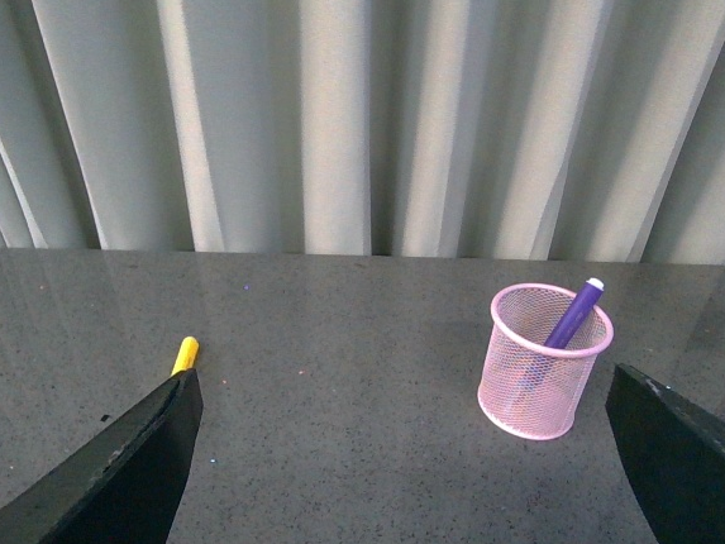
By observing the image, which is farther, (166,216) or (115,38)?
(166,216)

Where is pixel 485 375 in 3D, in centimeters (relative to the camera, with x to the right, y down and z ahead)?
(10.4, 8.7, 42.8)

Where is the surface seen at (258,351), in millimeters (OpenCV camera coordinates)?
(-102, 77, 491)

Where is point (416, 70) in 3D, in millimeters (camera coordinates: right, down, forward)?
(60, -224, 565)

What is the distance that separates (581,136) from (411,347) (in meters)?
0.339

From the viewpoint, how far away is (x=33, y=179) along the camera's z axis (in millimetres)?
599

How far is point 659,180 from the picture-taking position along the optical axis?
61.5 centimetres

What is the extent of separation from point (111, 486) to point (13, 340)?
0.531 meters

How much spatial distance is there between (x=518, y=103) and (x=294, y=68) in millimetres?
264

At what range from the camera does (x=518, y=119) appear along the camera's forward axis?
0.608 m

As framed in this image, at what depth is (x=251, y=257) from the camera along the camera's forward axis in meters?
0.657

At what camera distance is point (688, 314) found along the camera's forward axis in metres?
0.583

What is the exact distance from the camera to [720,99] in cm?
59.1

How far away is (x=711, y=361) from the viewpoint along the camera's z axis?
51.1 centimetres

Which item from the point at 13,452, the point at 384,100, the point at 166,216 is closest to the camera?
the point at 13,452

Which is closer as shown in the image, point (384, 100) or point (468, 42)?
point (468, 42)

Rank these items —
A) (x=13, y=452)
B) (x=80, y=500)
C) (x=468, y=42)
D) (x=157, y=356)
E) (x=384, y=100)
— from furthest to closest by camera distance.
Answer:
(x=384, y=100) > (x=468, y=42) > (x=157, y=356) > (x=13, y=452) > (x=80, y=500)

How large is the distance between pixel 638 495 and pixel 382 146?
57.0 centimetres

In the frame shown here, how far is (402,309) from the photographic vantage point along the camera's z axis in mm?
566

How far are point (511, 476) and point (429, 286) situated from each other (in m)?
0.276

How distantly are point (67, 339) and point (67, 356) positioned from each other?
30mm

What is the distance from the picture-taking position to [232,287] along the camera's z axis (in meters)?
0.592
